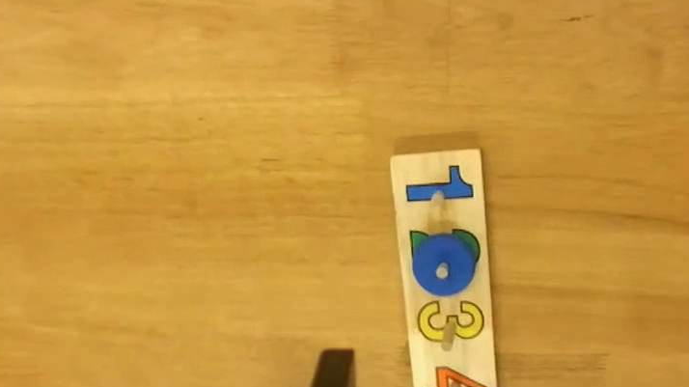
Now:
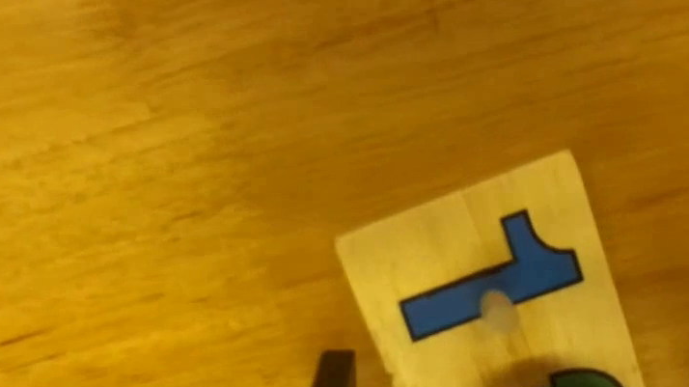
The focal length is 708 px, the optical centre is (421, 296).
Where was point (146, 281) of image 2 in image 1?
[319, 152]
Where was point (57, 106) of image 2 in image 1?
[309, 83]
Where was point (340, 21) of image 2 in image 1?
[412, 82]
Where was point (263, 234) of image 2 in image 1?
[365, 147]
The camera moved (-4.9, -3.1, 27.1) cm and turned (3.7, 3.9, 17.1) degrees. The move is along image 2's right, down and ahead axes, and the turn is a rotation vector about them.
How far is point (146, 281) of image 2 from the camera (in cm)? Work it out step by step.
Match in image 1: (319, 152)
Lens distortion: small
With the camera's turn undone = (319, 152) rotated by (-3.7, -3.9, -17.1) degrees = (240, 240)
Shift in x = 240 − 146 = 94 px
Pixels from centre = 240 − 421 = -181 px
Depth = (focal length × move right − pixels from centre × move ahead) / shift = (708 × (-4.9) − (-181) × 27.1) / 94 = (-3469.2 − (-4905.1)) / 94 = 1435.9 / 94 = 15.3 cm
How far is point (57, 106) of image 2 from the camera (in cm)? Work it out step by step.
Match in image 1: (309, 83)
Lens distortion: small
With the camera's turn undone = (309, 83) rotated by (-3.7, -3.9, -17.1) degrees = (210, 178)
Shift in x = 210 − 57 = 153 px
Pixels from centre = 210 − 421 = -211 px
Depth = (focal length × move right − pixels from centre × move ahead) / shift = (708 × (-4.9) − (-211) × 27.1) / 153 = (-3469.2 − (-5718.1)) / 153 = 2248.9 / 153 = 14.7 cm
